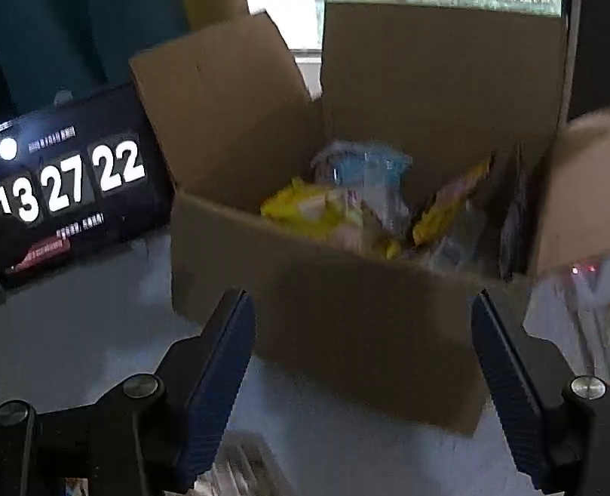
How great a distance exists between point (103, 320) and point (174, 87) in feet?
0.770

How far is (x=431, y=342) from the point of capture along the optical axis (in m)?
0.278

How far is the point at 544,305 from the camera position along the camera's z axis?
0.392 metres

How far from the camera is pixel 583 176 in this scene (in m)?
0.295

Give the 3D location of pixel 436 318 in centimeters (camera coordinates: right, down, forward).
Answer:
(7.8, 4.4, 27.1)

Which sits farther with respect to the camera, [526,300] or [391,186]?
[391,186]

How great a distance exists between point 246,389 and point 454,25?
1.273 ft

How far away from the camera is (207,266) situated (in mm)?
355

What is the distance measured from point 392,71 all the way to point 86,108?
348 mm

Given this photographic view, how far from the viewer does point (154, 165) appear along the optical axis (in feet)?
1.672

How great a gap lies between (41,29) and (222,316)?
1.651ft

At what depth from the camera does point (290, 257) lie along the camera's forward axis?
0.310 m

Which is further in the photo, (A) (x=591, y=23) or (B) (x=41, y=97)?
(B) (x=41, y=97)

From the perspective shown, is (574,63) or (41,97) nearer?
(574,63)

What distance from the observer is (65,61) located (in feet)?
1.507

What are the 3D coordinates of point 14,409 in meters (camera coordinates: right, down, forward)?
(-0.058, 0.034, 0.076)

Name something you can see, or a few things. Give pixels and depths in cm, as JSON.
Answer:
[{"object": "open cardboard box", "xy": [370, 322], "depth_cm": 29.5}]

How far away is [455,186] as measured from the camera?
445mm
